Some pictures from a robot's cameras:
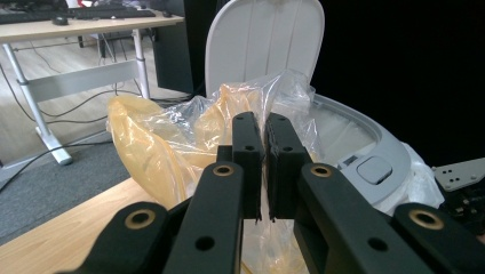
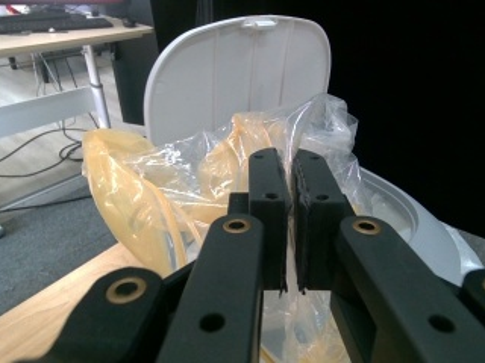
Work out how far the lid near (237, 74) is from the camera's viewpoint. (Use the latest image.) Looks like 0.23 m.
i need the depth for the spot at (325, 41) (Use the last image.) About 0.26 m from the camera.
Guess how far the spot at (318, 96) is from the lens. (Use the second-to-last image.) The depth is 0.34 m.
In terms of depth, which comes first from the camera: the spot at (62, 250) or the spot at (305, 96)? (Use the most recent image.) The spot at (305, 96) is closer to the camera.
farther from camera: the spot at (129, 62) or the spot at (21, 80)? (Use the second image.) The spot at (21, 80) is further.
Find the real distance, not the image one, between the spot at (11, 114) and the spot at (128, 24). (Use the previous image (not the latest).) I'd say 1.24 m.
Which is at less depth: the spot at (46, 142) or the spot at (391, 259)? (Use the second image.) That would be the spot at (391, 259).
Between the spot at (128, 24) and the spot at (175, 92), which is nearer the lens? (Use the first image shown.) The spot at (128, 24), it seems.
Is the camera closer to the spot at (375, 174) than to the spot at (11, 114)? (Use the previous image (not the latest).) yes
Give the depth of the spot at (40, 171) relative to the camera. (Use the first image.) Approximately 1.38 m.
